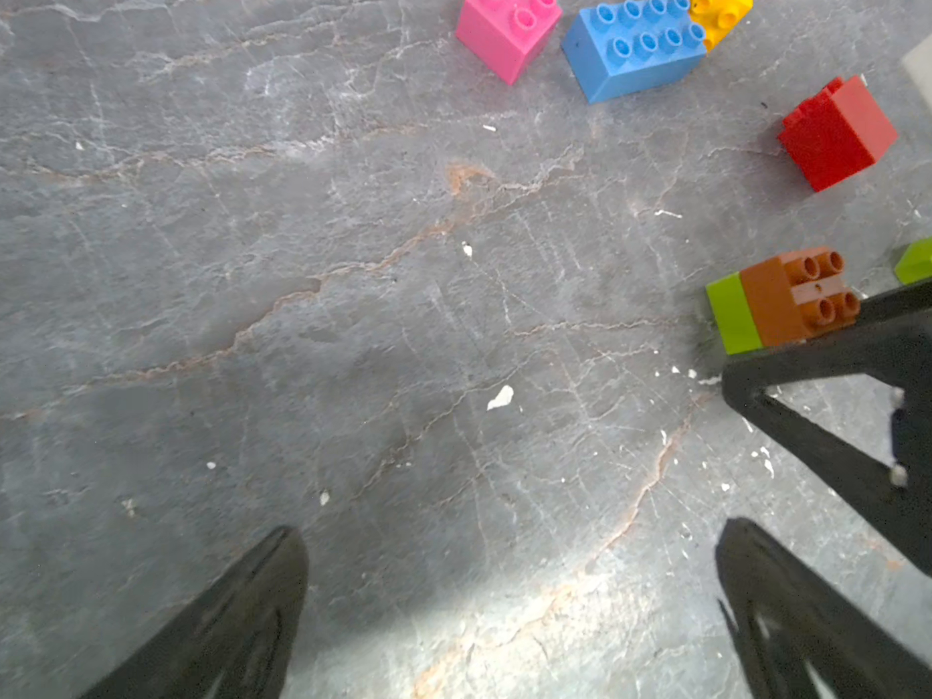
* **sensor-to-pink square brick @ (509, 17) distance (mm):** 183
* **end effector advance needed to reach the blue brick @ (634, 45) (mm):** 168
* **the blue brick @ (634, 45) up/down offset (gripper frame) (mm):** up by 92
* **the blue brick @ (634, 45) L-R distance from jaws (mm):** right by 57
* **jaw alignment to the pink square brick @ (509, 17) (mm):** right by 1 / up by 101
